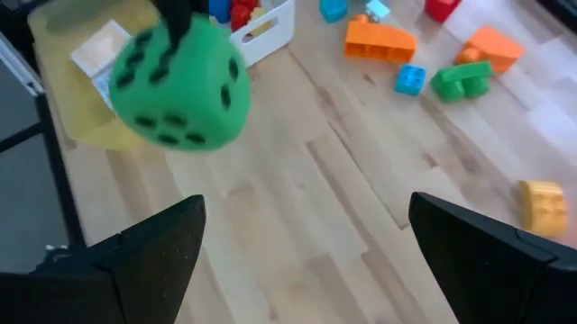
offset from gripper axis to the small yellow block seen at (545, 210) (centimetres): right: 27.4; down: 10.9
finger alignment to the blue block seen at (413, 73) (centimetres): right: 15.8; up: 2.7
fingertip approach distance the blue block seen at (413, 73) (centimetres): 31.1
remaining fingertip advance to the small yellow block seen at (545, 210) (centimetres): 18.4
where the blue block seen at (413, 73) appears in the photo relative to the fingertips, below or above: above
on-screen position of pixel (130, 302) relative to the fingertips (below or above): below
